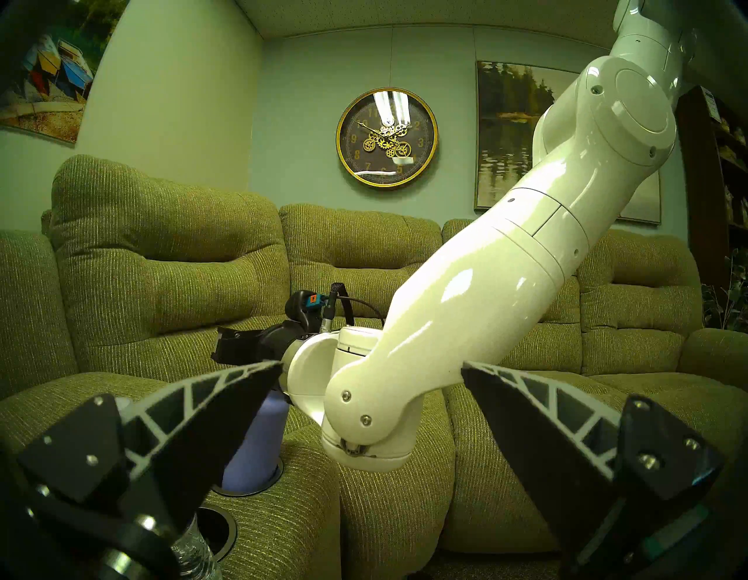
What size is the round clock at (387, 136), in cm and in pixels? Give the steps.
Physical size ≈ 58.6 cm
Opposite edges: (350, 173), (423, 101)
Size in pixels = sqrt((423 - 350)^2 + (173 - 101)^2) = 103 px
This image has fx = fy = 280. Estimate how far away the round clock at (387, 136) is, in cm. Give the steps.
Distance from the camera = focal length * physical size / size in pixels = 280 * 58.6 / 103 = 159.3 cm
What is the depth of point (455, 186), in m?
1.62
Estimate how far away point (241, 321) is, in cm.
86.0
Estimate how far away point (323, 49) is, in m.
1.68
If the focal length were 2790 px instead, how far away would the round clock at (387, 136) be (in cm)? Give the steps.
Distance from the camera = focal length * physical size / size in pixels = 2790 * 58.6 / 103 = 1587.3 cm
